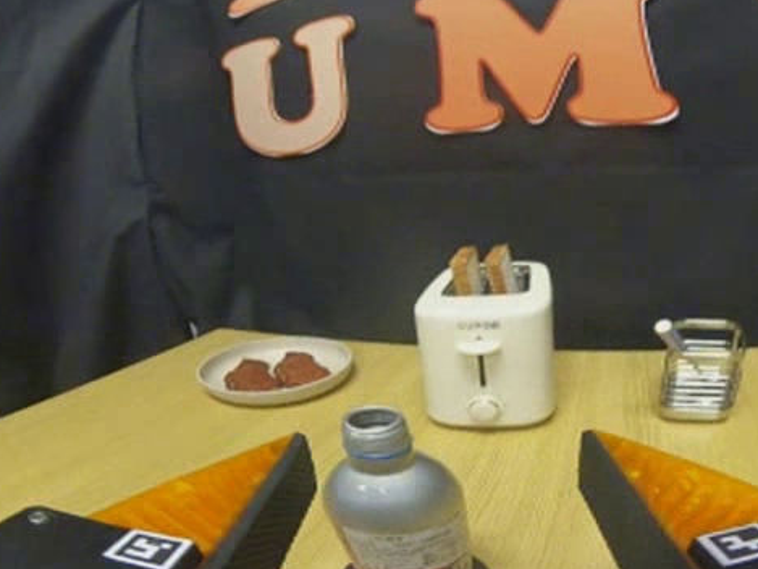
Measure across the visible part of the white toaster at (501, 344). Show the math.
Physical size ≈ 13.2 cm
Edges: (418, 347), (551, 343)
Apparent size = √((551 - 418)² + (347 - 343)²) = 133 px
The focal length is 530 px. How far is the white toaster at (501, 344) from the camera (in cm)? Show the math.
Distance from the camera = focal length · physical size / apparent size = 530 · 13.2 / 133 = 52.6 cm
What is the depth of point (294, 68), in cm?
90.5
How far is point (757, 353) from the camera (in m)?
0.583
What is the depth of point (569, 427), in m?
0.516
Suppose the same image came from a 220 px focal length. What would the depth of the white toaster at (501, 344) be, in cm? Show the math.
Distance from the camera = focal length · physical size / apparent size = 220 · 13.2 / 133 = 21.8 cm
